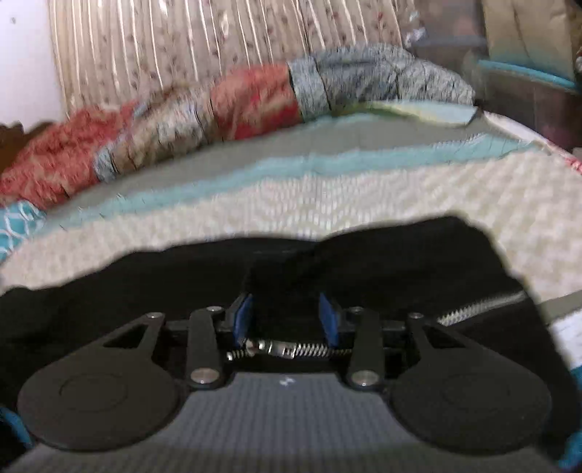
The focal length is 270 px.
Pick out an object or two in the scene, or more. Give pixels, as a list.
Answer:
- silver zipper (479,305)

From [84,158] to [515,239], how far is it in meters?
1.076

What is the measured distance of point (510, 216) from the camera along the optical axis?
0.206 meters

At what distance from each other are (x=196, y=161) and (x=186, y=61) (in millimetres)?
842

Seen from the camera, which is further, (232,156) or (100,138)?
(100,138)

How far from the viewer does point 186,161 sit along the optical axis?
0.652 meters

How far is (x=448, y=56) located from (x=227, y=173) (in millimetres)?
927

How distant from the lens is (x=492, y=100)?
543 mm

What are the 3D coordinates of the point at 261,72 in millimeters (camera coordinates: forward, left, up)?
(651, 63, 440)

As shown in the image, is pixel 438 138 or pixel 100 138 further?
pixel 100 138

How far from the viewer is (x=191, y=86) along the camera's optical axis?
0.897 metres

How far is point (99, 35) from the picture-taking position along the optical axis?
3.044 feet

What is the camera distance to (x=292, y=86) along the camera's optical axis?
2.087 feet

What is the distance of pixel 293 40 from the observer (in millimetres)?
1061

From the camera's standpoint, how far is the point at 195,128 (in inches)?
25.56

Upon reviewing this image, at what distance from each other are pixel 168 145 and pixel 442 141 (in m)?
0.655

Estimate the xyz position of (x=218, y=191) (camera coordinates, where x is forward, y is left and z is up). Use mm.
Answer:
(436, 108, 69)
